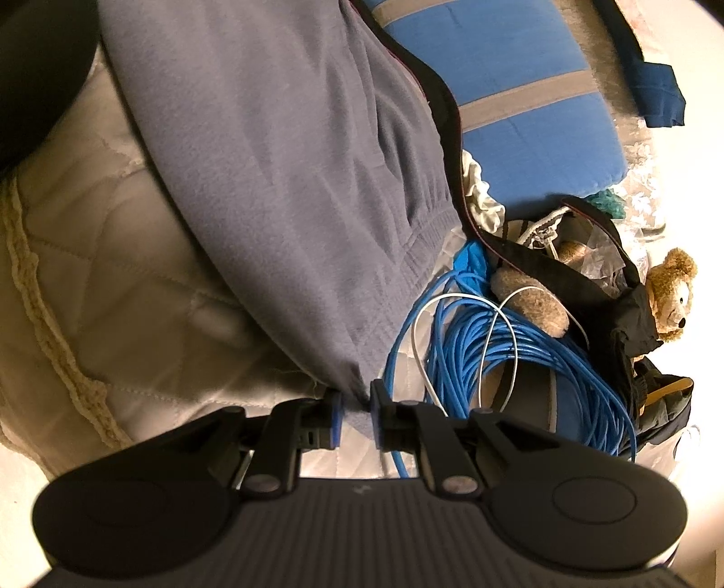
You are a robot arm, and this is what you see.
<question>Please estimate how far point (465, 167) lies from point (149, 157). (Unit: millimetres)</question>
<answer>Approximately 422 millimetres.</answer>
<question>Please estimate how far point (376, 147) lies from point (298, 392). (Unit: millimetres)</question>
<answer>Approximately 198 millimetres.</answer>
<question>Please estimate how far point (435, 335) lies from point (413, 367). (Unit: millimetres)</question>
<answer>Approximately 53 millimetres.</answer>
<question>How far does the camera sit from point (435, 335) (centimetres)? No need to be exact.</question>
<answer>About 31 centimetres.</answer>
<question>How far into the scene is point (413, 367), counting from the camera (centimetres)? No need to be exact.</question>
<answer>It's roughly 27 centimetres from the lens.</answer>
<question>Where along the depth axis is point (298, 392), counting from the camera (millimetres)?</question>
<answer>Point (298, 392) sits about 165 millimetres away.</answer>
